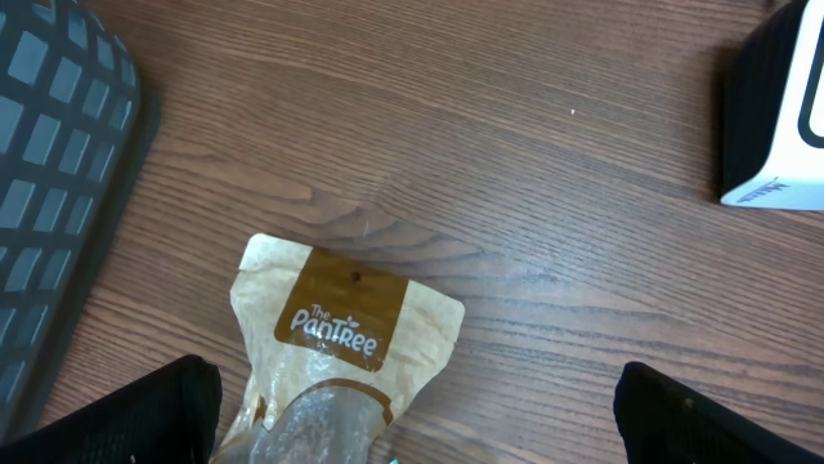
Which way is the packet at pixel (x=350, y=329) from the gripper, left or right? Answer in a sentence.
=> From the hand's current position, the packet at pixel (x=350, y=329) is to the left.
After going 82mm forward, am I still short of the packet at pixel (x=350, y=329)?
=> yep
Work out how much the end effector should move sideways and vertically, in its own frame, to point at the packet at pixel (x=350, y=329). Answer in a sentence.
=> The in-plane displacement from the gripper axis to the packet at pixel (x=350, y=329) amounts to 37mm to the left and 91mm down.
